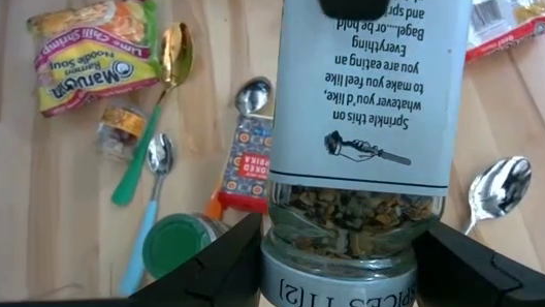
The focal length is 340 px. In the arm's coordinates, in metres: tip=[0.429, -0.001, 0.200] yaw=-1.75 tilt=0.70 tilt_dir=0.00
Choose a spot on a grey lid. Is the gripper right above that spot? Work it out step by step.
Grey lid: at (334, 298)
Where the gripper would land: (341, 231)
Offset right in the image ≈ -0.001 m
Offset up in the image ≈ -0.019 m
Image right, in the arm's axes = (cos(yaw), sin(yaw)) = (cos(-1.75), sin(-1.75)) = (-0.178, -0.984)
Image up, in the arm's axes = (-sin(yaw), cos(yaw)) = (0.984, -0.178)
Move = offset right · image right + offset up · image up = -0.001 · (-0.178, -0.984) + (-0.019) · (0.984, -0.178) = (-0.019, 0.004) m
New position = tip + move = (0.429, -0.001) + (-0.019, 0.004) = (0.410, 0.003) m
Distance to move = √((-0.019)² + 0.004²) = 0.019 m
Lined up (within 0.02 m)? 0.019 < 0.02, so yes
